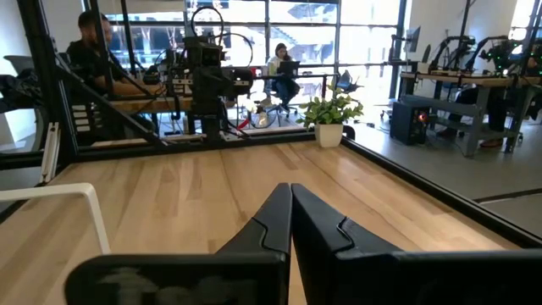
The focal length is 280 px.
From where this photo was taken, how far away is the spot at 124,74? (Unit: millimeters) About 1682 millimeters.
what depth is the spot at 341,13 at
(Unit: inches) About 178.4 inches.
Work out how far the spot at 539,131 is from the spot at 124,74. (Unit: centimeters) About 530.3 centimeters.
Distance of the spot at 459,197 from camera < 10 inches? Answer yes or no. No.
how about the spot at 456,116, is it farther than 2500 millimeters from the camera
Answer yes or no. Yes.
